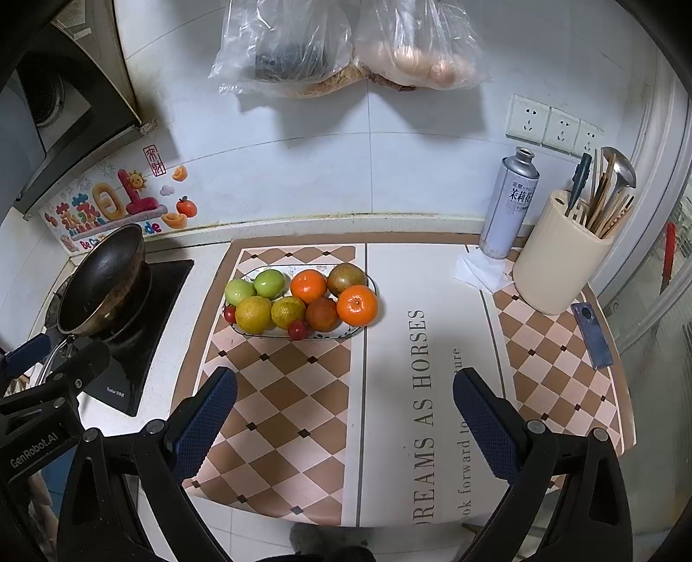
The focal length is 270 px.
Would lifting the spray can at (517, 178) straight up in the picture leave it on the left side of the image?
Answer: no
If the spray can at (517, 178) were nudged slightly to the right from the camera's view, would the spray can at (517, 178) and the orange at (357, 305) end up closer together or further apart?
Answer: further apart
